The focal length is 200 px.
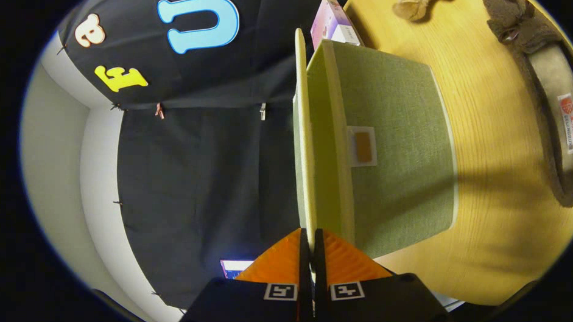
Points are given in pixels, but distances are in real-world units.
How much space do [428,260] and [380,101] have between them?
1.018ft

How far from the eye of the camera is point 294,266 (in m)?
0.092

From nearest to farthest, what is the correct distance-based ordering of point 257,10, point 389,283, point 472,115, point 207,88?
1. point 389,283
2. point 472,115
3. point 257,10
4. point 207,88

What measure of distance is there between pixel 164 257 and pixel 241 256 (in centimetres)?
57.7

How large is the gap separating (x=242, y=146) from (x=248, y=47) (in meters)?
0.634

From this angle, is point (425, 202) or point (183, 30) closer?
point (425, 202)

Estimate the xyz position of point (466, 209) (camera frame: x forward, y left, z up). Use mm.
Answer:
(172, -226, -80)

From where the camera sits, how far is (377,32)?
1.026 ft

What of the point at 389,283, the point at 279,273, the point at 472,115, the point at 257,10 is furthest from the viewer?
the point at 257,10

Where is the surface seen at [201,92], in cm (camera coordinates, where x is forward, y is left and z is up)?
(108.2, 53.6, 46.2)

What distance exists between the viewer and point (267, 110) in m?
1.184

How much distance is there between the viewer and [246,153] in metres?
1.143

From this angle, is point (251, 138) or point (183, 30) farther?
point (251, 138)

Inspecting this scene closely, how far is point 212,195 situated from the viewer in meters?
1.100

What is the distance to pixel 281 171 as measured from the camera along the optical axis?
113.5 centimetres

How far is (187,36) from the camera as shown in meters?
0.575

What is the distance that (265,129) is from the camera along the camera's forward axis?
1.168 metres

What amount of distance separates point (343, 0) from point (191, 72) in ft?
2.628

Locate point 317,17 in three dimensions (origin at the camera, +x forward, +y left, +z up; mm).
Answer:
(393, -66, 435)

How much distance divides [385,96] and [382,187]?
0.104 m

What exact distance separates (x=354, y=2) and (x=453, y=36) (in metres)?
0.392

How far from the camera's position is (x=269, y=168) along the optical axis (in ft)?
3.726

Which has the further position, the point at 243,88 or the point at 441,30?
the point at 243,88
